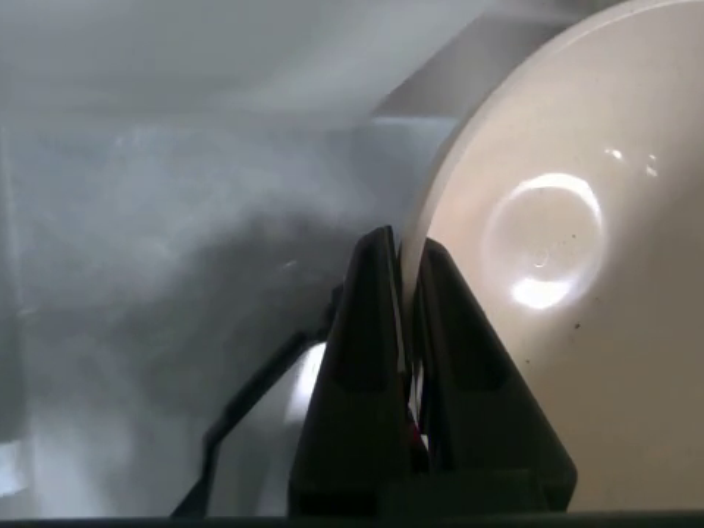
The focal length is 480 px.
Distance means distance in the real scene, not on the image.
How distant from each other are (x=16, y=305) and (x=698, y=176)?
2.377ft

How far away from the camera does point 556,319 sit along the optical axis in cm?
16.5

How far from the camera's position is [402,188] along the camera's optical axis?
70.6cm

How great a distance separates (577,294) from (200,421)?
66.7 centimetres

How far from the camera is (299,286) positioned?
70.4cm

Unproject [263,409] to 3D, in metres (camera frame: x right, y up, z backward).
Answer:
(-0.090, -0.148, -0.483)

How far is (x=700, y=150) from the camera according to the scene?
0.470 ft

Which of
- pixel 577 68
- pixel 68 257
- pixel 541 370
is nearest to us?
pixel 577 68

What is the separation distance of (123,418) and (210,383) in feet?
0.420

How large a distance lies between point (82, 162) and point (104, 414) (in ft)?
1.144

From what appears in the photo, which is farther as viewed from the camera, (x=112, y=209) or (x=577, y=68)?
(x=112, y=209)

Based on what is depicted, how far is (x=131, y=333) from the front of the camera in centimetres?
66.2

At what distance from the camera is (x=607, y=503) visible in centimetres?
14.2

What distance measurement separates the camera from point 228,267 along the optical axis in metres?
0.675

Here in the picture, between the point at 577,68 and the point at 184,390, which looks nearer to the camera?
the point at 577,68

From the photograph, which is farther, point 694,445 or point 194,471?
point 194,471

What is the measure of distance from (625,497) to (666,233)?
0.087 m

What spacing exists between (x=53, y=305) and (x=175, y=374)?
7.19 inches

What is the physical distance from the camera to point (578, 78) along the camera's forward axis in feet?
0.414

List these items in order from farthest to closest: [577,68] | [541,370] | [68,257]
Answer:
[68,257], [541,370], [577,68]

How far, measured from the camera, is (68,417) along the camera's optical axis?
663mm

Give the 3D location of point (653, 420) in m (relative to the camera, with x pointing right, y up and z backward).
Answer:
(0.099, -0.051, -0.151)

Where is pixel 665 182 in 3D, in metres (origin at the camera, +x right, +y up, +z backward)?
(0.103, 0.027, -0.152)
